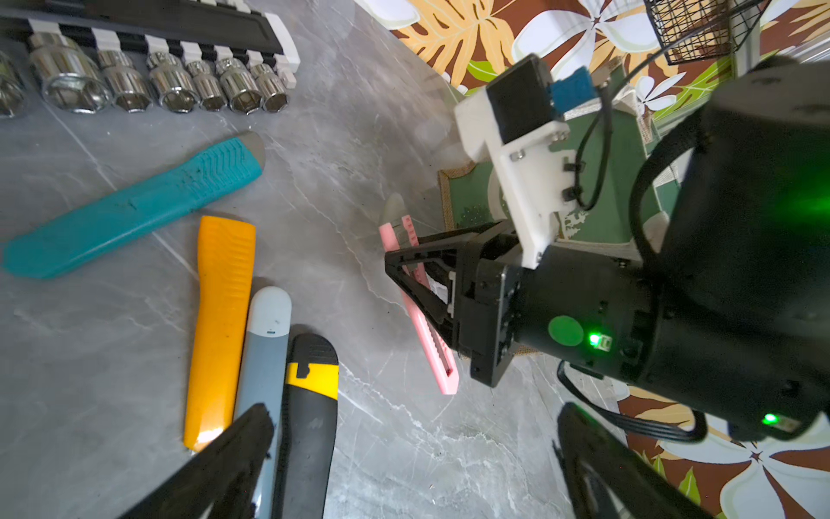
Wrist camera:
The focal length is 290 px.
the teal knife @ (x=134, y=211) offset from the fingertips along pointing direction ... 0.107 m.
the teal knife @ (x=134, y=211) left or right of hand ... Left.
